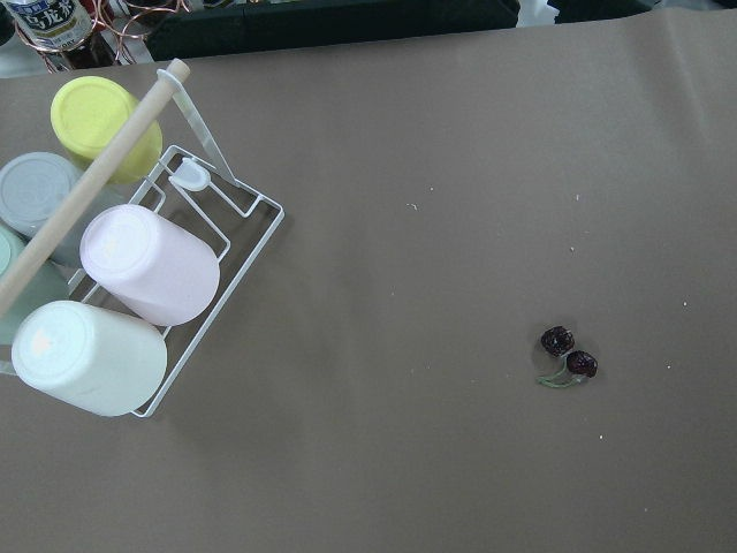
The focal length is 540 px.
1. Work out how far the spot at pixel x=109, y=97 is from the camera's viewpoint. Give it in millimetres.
roughly 372 millimetres
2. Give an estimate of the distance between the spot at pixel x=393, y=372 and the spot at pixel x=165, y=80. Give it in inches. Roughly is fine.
roughly 12 inches
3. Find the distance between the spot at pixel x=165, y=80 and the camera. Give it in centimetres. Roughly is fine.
roughly 36 centimetres
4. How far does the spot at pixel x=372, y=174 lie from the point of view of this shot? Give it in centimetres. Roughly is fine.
roughly 54 centimetres
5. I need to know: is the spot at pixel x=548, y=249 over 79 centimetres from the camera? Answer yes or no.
no
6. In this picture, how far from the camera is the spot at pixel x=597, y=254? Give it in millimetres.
roughly 523 millimetres
